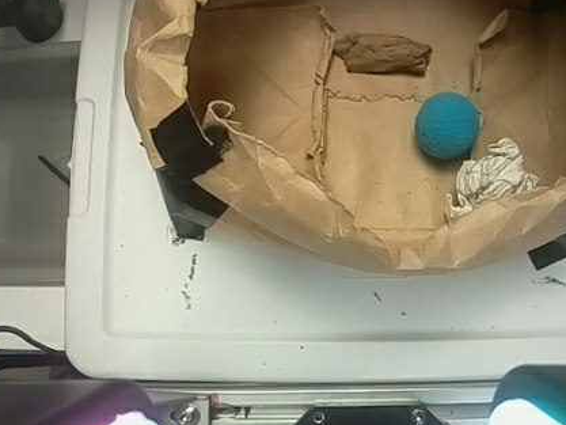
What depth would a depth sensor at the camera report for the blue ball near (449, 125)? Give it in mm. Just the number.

262

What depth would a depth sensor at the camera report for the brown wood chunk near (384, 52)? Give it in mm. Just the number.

290

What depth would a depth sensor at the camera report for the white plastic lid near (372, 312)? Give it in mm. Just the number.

273

